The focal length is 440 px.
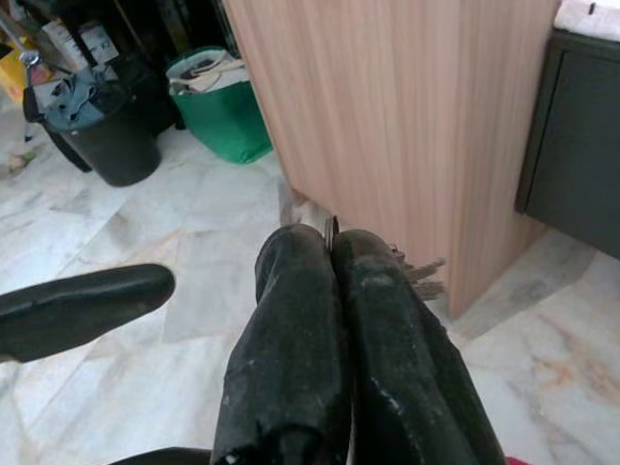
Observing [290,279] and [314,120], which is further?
[314,120]

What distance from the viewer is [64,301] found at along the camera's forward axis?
0.147m

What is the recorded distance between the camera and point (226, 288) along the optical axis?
1.121 metres

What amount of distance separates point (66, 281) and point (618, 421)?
911 mm

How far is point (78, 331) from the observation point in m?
0.156

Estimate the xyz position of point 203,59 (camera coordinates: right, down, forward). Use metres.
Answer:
(-0.384, -0.623, 1.546)

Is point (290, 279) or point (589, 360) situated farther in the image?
point (589, 360)

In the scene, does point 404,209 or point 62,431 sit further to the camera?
point 62,431

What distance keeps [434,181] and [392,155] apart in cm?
8.8

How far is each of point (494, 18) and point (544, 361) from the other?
2.125 feet

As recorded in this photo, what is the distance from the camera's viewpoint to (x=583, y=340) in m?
0.836

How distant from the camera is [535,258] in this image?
97.4cm

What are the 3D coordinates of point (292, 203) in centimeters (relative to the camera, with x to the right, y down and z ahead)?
(-5.3, -8.7, 127.2)

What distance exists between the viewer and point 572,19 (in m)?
0.536

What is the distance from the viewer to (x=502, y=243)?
86.1cm

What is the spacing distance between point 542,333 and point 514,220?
0.242 metres

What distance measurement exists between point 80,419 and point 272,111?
82.5 cm

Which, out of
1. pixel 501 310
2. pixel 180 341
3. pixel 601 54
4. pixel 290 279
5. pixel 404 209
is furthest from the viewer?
pixel 180 341

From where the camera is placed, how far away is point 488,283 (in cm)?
93.0

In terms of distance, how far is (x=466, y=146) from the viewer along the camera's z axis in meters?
0.590

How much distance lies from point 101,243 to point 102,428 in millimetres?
614

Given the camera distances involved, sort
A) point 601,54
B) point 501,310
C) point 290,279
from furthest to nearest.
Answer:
1. point 501,310
2. point 601,54
3. point 290,279

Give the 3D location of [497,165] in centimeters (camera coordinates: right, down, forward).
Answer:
(29.7, -10.6, 67.8)
